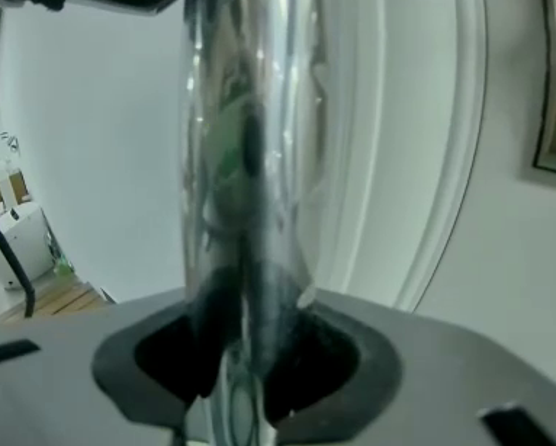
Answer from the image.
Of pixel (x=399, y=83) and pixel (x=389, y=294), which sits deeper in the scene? Pixel (x=389, y=294).
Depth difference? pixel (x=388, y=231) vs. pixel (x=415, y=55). ~3.3 inches.
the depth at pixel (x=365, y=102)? ~5.9 inches.
